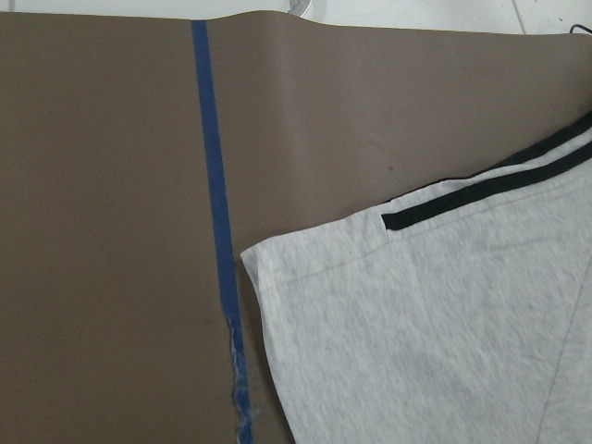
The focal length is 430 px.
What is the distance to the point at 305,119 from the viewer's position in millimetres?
295

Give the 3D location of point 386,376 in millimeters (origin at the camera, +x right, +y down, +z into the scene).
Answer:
(53, 91, 256)

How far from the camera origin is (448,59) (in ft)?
1.13

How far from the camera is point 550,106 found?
356 millimetres

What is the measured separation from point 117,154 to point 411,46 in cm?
23.4

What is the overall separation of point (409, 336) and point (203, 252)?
13.6cm

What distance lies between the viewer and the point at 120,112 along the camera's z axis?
0.27 meters

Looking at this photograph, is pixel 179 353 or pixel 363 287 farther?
pixel 363 287

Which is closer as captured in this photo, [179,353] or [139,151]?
[179,353]

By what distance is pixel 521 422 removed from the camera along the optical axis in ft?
0.88

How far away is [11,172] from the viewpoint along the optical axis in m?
0.24

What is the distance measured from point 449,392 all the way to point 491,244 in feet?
0.35

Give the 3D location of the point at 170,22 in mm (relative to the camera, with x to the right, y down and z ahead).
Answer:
(-85, -137, 291)

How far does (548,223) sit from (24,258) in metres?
0.34

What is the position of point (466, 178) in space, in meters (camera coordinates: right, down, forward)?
(0.123, -0.034, 0.310)

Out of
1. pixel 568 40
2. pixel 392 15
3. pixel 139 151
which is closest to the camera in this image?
pixel 139 151

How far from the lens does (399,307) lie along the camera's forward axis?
0.887ft

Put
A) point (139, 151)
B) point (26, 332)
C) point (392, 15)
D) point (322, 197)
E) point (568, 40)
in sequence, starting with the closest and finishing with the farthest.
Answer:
point (26, 332)
point (139, 151)
point (322, 197)
point (568, 40)
point (392, 15)

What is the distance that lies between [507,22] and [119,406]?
575 millimetres

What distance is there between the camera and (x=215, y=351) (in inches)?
9.38

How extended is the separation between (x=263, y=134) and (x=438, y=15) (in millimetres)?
340

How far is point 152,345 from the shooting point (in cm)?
23.1

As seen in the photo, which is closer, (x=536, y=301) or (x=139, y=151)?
(x=139, y=151)
